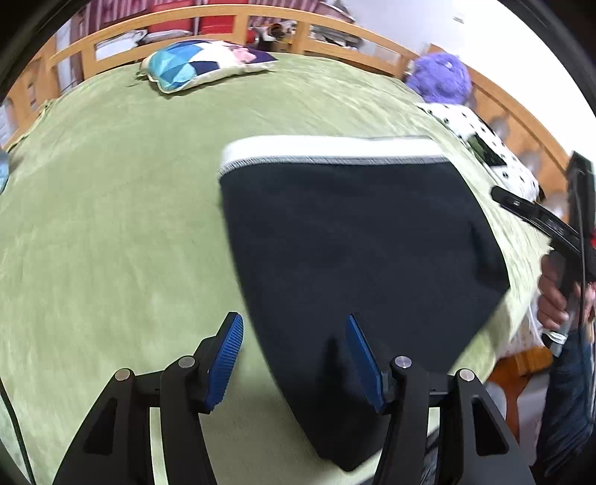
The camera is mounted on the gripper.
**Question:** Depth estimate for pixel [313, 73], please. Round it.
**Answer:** 60 cm.

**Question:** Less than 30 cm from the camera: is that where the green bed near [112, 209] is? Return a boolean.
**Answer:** True

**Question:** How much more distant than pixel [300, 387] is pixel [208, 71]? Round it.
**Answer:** 23 cm.

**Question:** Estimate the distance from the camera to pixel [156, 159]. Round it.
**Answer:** 25 cm.

